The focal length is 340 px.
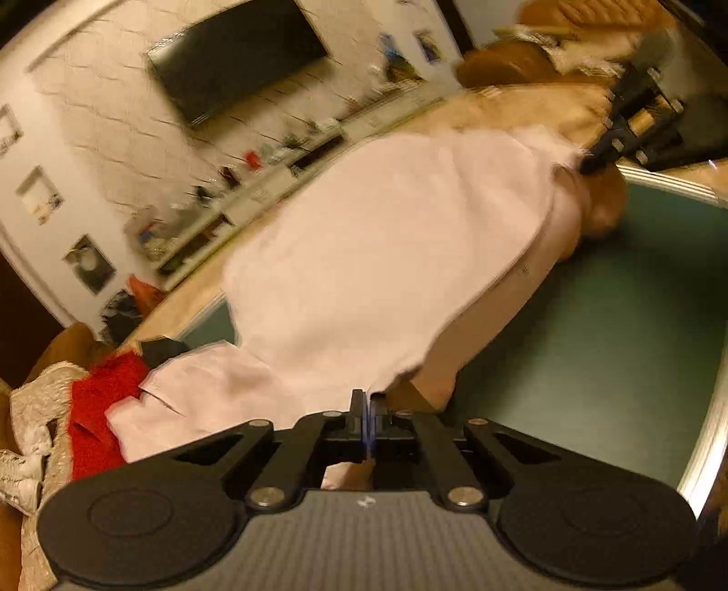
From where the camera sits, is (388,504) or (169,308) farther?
(169,308)

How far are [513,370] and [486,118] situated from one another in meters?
0.637

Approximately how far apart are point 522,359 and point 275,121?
2120 mm

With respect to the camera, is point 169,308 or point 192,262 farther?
point 192,262

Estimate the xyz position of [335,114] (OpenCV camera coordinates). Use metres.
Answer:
(-0.224, -1.336, 1.985)

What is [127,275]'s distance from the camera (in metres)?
1.619

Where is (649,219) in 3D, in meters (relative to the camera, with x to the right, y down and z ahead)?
(0.254, -0.085, 0.217)

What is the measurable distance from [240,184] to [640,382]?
2.017 metres

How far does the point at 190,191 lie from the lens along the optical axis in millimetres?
1668

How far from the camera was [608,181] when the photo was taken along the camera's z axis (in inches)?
8.01

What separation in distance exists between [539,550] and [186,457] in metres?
0.080

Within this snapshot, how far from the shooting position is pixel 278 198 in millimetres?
1847

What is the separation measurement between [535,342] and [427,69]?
2.825m

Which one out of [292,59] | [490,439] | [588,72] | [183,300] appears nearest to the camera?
[490,439]

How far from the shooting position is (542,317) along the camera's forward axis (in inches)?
8.44

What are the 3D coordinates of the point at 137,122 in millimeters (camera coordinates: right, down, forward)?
(-1267, -1050, 1303)

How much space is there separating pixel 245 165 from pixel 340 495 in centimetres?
210.6

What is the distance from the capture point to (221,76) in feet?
4.641

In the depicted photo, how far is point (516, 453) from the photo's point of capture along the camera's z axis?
7.7cm

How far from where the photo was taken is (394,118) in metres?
1.961

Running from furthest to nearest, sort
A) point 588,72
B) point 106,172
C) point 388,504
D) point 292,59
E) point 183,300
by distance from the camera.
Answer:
point 292,59, point 106,172, point 588,72, point 183,300, point 388,504

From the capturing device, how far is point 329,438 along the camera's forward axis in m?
0.092

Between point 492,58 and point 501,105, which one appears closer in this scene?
point 501,105
